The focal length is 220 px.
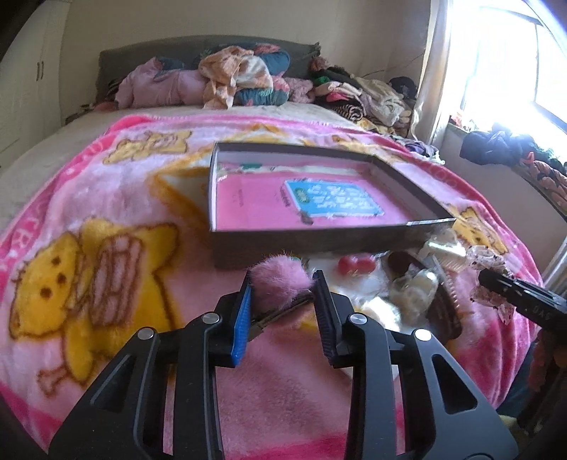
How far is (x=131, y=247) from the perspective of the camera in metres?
0.155

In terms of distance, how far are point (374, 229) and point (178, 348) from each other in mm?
171

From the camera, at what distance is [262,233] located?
153mm

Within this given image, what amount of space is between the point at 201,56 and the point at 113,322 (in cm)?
172.8

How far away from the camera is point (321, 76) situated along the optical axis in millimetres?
1511

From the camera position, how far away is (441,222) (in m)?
0.213

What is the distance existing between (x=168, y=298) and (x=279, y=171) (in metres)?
0.255

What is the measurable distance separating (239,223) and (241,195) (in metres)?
0.058

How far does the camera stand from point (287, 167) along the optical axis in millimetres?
351

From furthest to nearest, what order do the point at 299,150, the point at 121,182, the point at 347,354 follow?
1. the point at 299,150
2. the point at 121,182
3. the point at 347,354

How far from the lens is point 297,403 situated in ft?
0.319

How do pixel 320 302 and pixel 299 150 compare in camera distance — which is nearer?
pixel 320 302

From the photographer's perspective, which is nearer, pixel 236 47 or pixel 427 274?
pixel 427 274

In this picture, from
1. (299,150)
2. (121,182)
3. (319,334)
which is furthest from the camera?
(299,150)

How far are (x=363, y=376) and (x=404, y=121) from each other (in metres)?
1.990

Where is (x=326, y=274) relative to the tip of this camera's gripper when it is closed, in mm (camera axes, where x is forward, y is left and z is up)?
(37, -34, -4)

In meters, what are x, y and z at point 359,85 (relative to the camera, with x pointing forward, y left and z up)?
(1.548, -0.667, 1.225)

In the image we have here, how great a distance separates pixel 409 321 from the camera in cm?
14.3

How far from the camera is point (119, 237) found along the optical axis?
0.523 feet

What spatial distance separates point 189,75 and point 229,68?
0.777ft

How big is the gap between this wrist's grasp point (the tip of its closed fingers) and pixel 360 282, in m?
0.074

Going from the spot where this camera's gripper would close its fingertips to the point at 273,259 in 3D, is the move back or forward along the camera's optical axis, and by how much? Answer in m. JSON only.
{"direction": "back", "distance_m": 0.019}

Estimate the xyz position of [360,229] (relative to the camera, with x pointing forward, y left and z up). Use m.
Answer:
(0.175, -0.065, -0.003)

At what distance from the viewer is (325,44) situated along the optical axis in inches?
66.15

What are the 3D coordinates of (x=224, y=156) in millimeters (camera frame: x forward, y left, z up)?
(330, 93, 110)

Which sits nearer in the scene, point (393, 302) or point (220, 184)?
point (393, 302)

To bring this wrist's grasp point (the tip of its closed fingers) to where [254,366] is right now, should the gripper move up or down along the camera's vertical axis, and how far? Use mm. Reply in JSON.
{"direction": "down", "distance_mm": 52}
